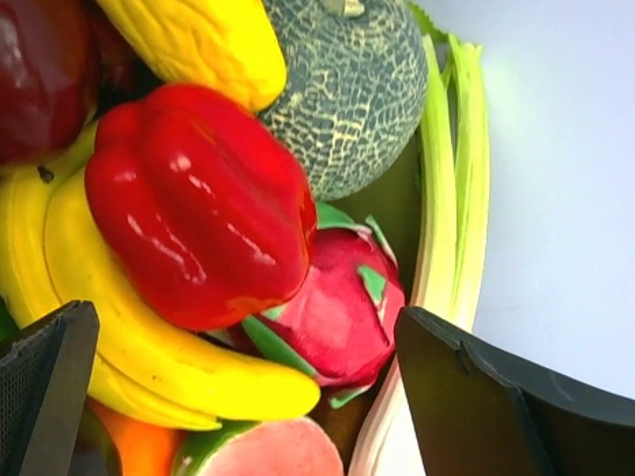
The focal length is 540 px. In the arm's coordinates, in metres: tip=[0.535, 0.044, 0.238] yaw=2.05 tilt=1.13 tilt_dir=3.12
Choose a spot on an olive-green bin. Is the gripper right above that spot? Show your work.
Olive-green bin: at (390, 199)
Where the gripper would land: (118, 311)
Offset right in the picture ≈ 0.167 m
Offset up in the picture ≈ 0.057 m
Picture right, in the arm's axes = (cos(yaw), sin(yaw)) = (cos(2.05), sin(2.05)) = (-0.461, 0.887)
Picture up, in the arm's axes = (-sin(yaw), cos(yaw)) = (-0.887, -0.461)
Move = offset right × picture right + offset up × picture up = 0.167 × (-0.461, 0.887) + 0.057 × (-0.887, -0.461) = (-0.128, 0.122) m
Goal = tip + move = (0.535, 0.044) + (-0.128, 0.122) = (0.407, 0.166) m
Distance to move = √((-0.128)² + 0.122²) = 0.177 m
Lined up (within 0.02 m)? 0.177 ≥ 0.02, so no
